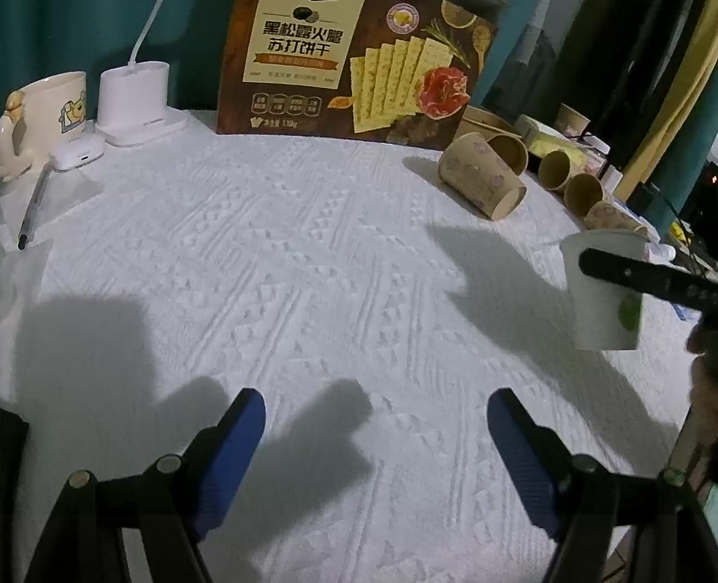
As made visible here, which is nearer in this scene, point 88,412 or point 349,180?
point 88,412

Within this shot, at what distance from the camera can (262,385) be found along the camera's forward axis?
0.161 m

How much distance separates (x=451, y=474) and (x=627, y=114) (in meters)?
1.317

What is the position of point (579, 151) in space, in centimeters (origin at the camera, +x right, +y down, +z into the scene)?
(40.1, -26.3, 50.1)

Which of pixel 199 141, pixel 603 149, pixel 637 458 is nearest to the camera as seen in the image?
pixel 637 458

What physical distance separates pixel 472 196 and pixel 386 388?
10.00 inches

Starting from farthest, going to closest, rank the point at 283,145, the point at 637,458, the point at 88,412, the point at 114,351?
the point at 283,145 > the point at 637,458 > the point at 114,351 > the point at 88,412

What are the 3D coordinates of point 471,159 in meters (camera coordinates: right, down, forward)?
(0.119, -0.142, 0.335)

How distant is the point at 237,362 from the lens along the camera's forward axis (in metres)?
0.166

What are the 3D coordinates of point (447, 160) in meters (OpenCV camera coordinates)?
(0.096, -0.145, 0.352)

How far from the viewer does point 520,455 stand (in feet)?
0.268

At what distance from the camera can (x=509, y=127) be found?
0.556 meters

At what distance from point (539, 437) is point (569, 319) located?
24.0 centimetres

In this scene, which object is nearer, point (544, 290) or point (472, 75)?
point (544, 290)

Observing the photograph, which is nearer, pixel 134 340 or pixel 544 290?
pixel 134 340

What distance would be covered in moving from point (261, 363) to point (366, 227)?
0.152 m

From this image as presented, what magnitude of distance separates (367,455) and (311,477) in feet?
0.095

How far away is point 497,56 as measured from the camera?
0.460 m

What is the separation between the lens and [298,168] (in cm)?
32.4

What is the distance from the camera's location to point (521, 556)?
122mm

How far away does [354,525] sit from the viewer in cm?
12.5

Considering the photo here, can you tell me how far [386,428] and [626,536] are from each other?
0.638 ft

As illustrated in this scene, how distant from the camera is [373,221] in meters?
0.288
